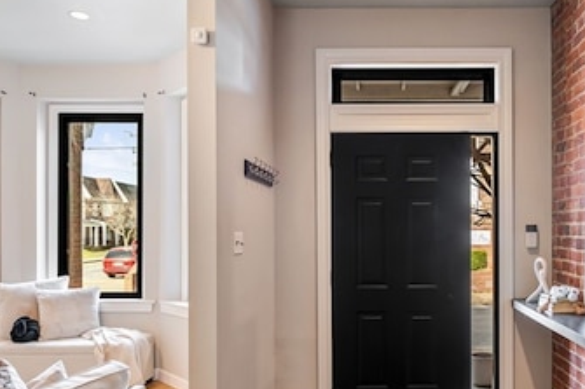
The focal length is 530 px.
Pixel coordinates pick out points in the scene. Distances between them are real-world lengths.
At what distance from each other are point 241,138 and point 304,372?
67.3 inches

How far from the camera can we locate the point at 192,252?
2.40m

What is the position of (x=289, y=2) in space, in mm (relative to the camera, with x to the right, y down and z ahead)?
(8, -1278, 3699)

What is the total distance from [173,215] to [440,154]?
2638mm

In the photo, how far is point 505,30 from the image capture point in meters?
3.54

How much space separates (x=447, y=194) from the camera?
350cm

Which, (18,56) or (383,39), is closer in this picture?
(383,39)

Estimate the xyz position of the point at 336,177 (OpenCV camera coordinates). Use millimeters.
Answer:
(320, -115, 3656)

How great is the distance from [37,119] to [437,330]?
4187 mm

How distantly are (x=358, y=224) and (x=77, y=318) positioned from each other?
2.70 metres

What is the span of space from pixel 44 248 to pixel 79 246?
29cm

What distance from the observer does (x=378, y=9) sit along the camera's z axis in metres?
3.69

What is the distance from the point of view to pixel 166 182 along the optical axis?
16.6ft

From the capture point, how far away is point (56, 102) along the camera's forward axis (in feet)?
18.0

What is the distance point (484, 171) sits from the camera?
3584 millimetres

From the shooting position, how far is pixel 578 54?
9.78 ft

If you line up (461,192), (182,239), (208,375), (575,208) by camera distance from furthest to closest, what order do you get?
(182,239) → (461,192) → (575,208) → (208,375)

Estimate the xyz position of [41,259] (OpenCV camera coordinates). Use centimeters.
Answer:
(-228, 63, 536)

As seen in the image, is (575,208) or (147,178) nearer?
(575,208)

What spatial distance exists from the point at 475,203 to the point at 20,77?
14.2 feet

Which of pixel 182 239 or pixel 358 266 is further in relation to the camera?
pixel 182 239

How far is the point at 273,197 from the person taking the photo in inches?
143

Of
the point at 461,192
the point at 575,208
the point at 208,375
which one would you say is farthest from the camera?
the point at 461,192
